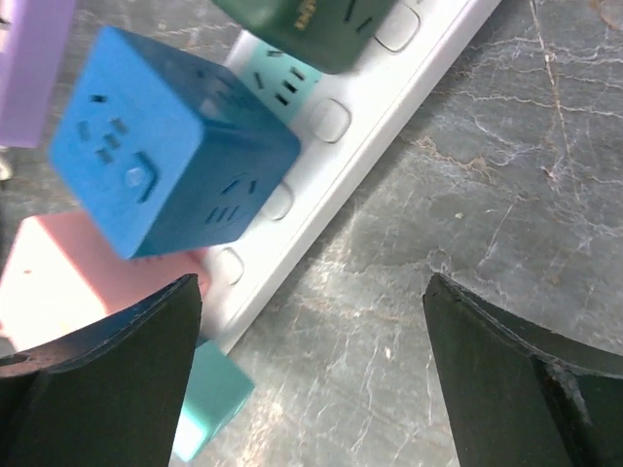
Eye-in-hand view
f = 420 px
Which side, right or left, should the arm veer to avoid clipping the pink cube at column 68, row 282? right
To move the long white power strip at column 360, row 104 onto the spot of the bright blue plastic plug at column 174, row 153 by the shortest path, which way does it go in the image, right or left? left
On the horizontal interval spanning the centers of the pink cube at column 68, row 282 and the bright blue plastic plug at column 174, row 153, which end, left or right, is the pink cube at column 68, row 282 at? left
A scanner reads this picture one horizontal line at a time, beginning with the top line. Which of the teal plug at column 220, row 384 or the long white power strip at column 360, row 104 does it reach first? the long white power strip
If a robot told to pick up whichever of the teal plug at column 220, row 384 or the long white power strip at column 360, row 104 is on the left grabbed the wrong one, which did it grab? the long white power strip
For 'the gripper does not have the teal plug at column 220, row 384 on its ___ side' to be inaccurate in the camera view, which word goes in the blank, left or right? left
